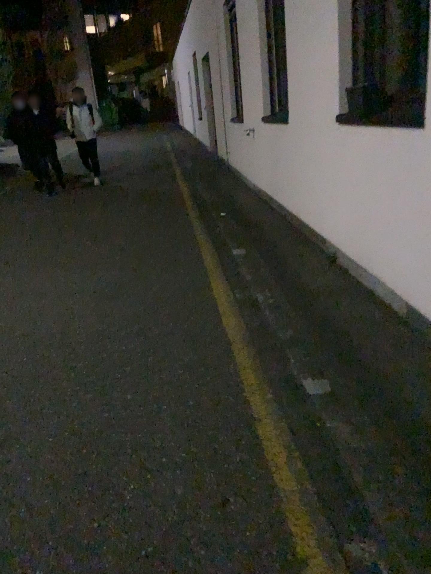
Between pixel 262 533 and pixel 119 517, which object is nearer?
pixel 262 533

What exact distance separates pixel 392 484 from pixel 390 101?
2.20 metres

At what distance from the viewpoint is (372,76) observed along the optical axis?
10.5 feet

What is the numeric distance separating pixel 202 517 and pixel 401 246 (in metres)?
1.85

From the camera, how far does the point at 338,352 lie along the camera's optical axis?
8.21ft

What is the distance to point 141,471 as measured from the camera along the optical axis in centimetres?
188

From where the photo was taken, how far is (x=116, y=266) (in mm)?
4234

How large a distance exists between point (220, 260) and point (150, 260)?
0.65 metres

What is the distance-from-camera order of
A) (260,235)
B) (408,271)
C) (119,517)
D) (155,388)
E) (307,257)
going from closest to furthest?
1. (119,517)
2. (155,388)
3. (408,271)
4. (307,257)
5. (260,235)

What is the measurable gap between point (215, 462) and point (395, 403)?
81 cm

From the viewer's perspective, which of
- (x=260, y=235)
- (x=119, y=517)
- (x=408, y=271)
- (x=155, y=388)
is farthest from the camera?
(x=260, y=235)

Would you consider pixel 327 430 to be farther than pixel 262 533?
Yes

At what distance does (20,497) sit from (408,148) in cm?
242

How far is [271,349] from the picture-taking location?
2.68 m

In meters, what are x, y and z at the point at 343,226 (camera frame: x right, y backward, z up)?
(0.97, -3.60, 0.41)

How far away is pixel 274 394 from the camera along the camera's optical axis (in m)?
2.31

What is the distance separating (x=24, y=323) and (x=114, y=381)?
1.12 meters

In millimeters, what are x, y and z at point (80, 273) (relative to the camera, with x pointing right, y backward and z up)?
(-1160, -4137, 62)

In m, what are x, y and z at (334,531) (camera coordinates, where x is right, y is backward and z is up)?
(0.39, -1.56, -0.82)

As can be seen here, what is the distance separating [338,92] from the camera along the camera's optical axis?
3.27m

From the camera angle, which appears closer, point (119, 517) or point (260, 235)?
point (119, 517)

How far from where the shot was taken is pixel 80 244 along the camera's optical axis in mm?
4914

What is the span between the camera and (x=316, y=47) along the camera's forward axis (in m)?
3.72
